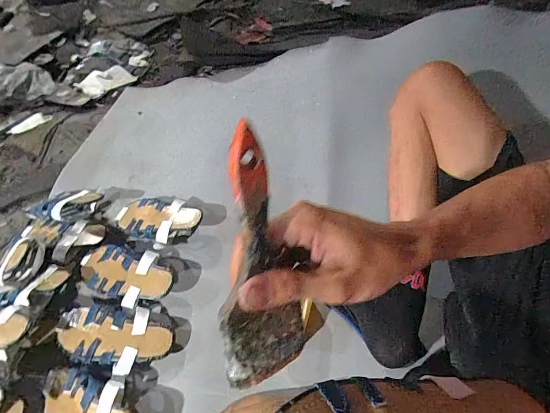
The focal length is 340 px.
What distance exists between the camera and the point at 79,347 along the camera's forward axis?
2.065 ft

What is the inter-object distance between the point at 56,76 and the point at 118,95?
0.29 m

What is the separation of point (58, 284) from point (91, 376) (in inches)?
7.89

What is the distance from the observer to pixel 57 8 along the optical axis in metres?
1.38

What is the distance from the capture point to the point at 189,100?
1021mm

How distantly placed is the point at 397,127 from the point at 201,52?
0.95 metres

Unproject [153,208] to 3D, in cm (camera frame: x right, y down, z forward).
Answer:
(-27.3, 0.5, 76.5)

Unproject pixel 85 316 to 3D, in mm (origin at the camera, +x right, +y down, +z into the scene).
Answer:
(-368, 213, 663)

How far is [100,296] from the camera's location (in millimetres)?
690

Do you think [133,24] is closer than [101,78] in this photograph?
No

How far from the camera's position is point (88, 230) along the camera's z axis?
0.77 m

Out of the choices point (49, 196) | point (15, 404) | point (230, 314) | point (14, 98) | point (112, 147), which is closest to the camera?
point (230, 314)

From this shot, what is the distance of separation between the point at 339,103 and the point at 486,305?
2.033ft

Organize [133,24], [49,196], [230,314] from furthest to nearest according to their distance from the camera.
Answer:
1. [133,24]
2. [49,196]
3. [230,314]

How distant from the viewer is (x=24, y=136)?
103.0 cm

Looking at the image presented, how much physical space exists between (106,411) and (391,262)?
0.56m

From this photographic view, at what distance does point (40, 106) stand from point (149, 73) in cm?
36.4

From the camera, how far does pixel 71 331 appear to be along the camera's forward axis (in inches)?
25.54

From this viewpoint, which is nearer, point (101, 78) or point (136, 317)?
point (136, 317)

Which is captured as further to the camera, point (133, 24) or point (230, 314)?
point (133, 24)

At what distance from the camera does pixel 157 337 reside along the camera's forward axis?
2.054ft

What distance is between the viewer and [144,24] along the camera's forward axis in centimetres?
133.4

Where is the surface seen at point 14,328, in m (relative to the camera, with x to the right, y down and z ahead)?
(-0.462, 0.217, 0.609)
